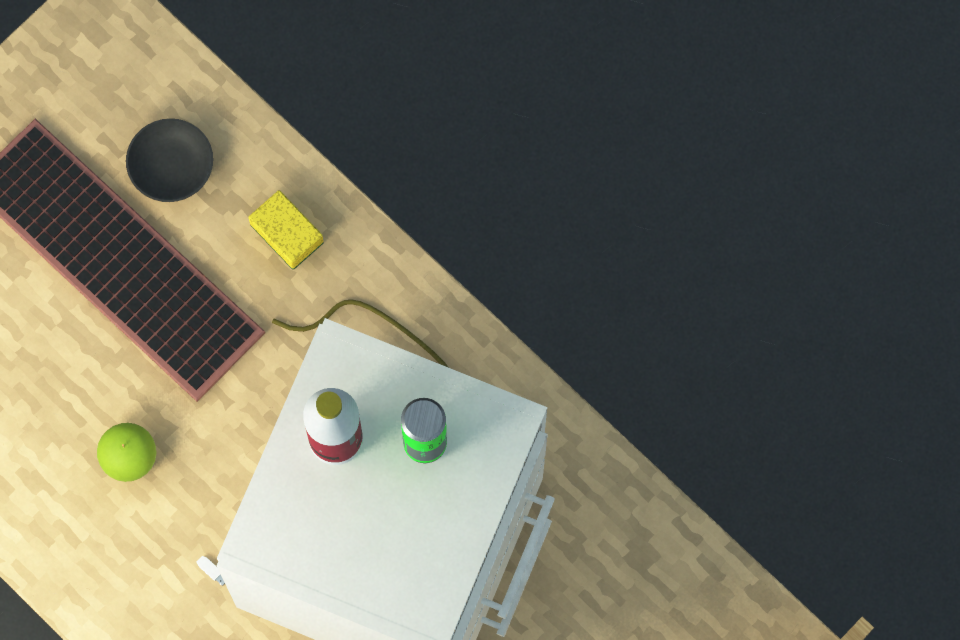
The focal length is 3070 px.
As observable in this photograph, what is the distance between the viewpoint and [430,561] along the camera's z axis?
369.7 cm

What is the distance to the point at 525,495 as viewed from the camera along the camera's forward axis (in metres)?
3.799

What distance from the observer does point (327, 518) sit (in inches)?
146.05

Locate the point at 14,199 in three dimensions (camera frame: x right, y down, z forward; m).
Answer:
(-0.625, -0.162, 4.125)

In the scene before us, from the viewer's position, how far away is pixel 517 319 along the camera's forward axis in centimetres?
501.7

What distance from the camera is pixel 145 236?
411.3 centimetres

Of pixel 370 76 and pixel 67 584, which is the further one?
pixel 370 76

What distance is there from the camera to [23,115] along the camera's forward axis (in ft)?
13.689

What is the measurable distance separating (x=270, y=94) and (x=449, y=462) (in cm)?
152.1

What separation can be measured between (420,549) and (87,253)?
71.0 centimetres

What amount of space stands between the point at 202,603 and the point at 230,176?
582 millimetres

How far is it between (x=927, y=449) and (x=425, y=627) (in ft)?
4.981

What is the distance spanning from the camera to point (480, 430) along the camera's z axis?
3737mm

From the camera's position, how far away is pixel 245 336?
4.079 metres

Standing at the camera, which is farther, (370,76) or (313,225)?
(370,76)

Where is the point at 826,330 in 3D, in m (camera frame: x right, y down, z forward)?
(0.566, 0.017, 5.013)

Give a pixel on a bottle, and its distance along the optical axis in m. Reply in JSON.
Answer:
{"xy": [333, 426], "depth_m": 3.576}
